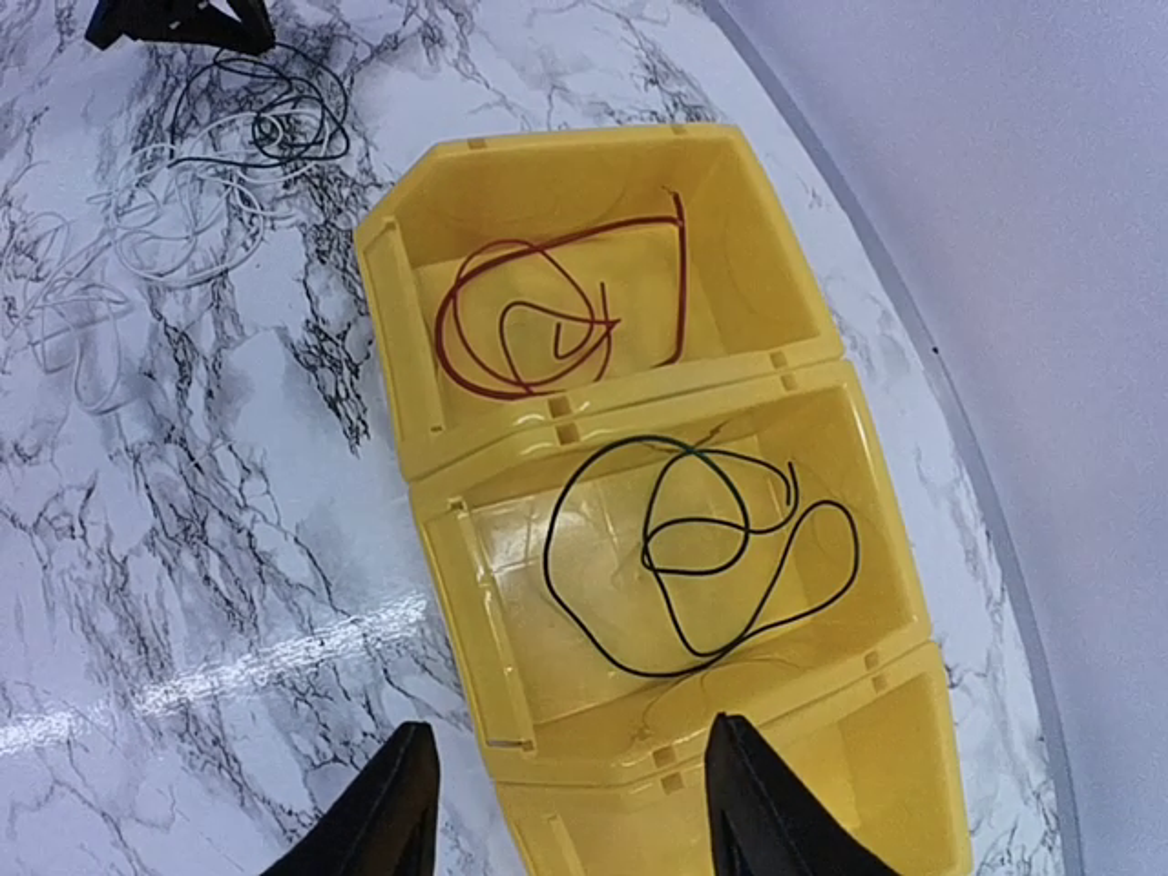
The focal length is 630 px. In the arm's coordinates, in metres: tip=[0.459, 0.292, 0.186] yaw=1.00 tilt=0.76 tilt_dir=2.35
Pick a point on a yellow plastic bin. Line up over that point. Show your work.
Yellow plastic bin: at (690, 296)
Where the gripper would land: (501, 678)
Gap right in the image ≈ 0.098 m
Gap up in the image ≈ 0.179 m
Image right, in the arm's axes = (cos(yaw), sin(yaw)) = (cos(1.00), sin(1.00)) = (0.540, 0.841)
Image up, in the arm's axes = (-sin(yaw), cos(yaw)) = (-0.841, 0.540)
Move = gap right × image right + gap up × image up = 0.098 × (0.540, 0.841) + 0.179 × (-0.841, 0.540) = (-0.098, 0.179) m
Target = tip + move = (0.459, 0.292) + (-0.098, 0.179) = (0.361, 0.471) m
Distance to move = √((-0.098)² + 0.179²) = 0.204 m
Lined up already (within 0.02 m)? 0.204 ≥ 0.02, so no
